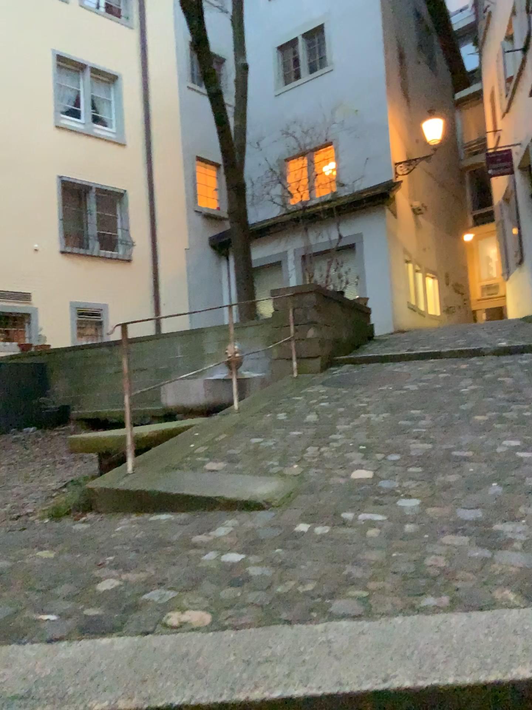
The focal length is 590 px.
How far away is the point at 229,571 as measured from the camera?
1.93m

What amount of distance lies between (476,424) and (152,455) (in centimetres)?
188

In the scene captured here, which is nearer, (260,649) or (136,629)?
(260,649)

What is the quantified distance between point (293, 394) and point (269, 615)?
9.93ft

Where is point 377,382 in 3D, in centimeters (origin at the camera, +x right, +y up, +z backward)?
(88, -28, -461)

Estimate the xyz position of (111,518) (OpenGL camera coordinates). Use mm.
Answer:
(-691, -768, -2635)

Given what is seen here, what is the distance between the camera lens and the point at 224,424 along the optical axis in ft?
13.0

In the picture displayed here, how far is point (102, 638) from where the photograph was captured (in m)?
1.55

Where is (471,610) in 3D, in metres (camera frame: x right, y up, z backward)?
(0.56, -0.71, -1.59)

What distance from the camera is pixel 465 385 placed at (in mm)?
4191

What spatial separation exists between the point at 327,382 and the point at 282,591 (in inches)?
123

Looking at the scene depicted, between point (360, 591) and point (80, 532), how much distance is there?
1.30 meters

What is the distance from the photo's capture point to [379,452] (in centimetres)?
306

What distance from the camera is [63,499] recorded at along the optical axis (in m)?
3.00

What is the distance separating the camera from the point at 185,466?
3.16 meters

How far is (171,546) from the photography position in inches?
87.0

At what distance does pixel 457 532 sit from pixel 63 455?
345 centimetres

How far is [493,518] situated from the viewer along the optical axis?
7.05ft

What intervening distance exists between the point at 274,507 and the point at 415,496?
594 mm
